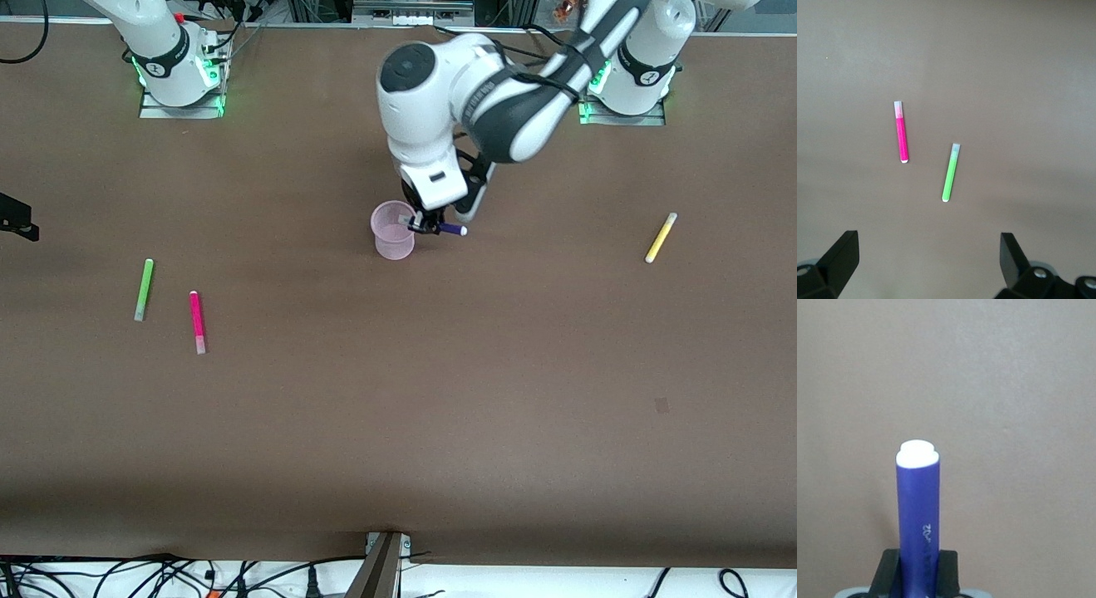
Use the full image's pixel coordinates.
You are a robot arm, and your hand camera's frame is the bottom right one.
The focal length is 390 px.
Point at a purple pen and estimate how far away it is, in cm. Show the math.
Position in the image: (918, 525)
Edges: (899, 551), (938, 551)
Span in the image = 938 − 899 = 39 px
Actual span ≈ 1.4 cm
Distance from the camera = focal length × actual span ÷ span in the image = 390 × 1.4 ÷ 39 = 14.0 cm
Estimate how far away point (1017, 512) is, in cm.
33.3
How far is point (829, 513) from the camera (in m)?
0.333
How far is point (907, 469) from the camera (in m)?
0.132
